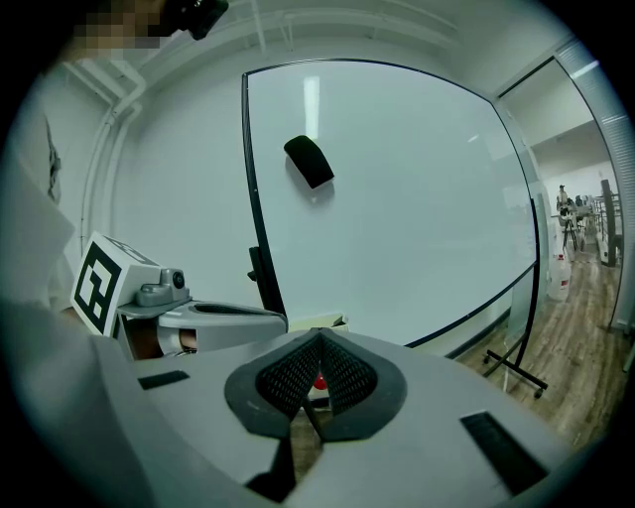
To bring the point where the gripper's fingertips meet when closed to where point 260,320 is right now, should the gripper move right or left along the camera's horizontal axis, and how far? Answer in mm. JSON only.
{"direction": "left", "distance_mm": 42}

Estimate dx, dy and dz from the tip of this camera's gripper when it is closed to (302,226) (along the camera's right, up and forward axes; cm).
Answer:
(-2.7, 10.3, 19.5)

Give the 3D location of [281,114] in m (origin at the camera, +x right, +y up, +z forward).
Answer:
(-0.094, 0.343, 0.293)

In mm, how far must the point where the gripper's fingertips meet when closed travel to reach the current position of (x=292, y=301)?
210

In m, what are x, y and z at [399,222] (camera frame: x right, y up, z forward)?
(0.184, 0.065, 0.315)

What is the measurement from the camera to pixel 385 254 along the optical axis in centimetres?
31.4

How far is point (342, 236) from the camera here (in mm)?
307

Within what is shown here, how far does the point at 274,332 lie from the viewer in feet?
0.370

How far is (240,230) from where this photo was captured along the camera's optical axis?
0.418 meters

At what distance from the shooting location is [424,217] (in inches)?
12.57

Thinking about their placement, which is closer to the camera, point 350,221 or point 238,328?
point 238,328

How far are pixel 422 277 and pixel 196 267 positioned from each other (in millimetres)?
659

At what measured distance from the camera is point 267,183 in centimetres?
29.5

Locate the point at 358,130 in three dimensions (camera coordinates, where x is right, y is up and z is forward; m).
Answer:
(0.098, 0.298, 0.304)

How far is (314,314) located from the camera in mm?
308

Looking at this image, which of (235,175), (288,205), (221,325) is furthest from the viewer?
(235,175)

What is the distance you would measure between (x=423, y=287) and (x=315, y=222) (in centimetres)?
30.4

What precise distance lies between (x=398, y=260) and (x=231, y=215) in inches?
18.74

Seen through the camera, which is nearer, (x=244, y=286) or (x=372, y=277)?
(x=372, y=277)

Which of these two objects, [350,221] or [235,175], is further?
[235,175]

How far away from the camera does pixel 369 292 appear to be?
1.028 ft

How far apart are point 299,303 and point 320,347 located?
215 mm

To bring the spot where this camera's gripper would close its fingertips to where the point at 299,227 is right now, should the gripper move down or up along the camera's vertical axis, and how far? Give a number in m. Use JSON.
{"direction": "up", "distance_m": 0.101}

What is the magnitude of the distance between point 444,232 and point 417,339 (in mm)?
292

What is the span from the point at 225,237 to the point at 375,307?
0.458 metres

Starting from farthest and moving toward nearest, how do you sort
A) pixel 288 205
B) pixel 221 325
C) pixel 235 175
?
1. pixel 235 175
2. pixel 288 205
3. pixel 221 325

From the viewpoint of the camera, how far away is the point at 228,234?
0.417m
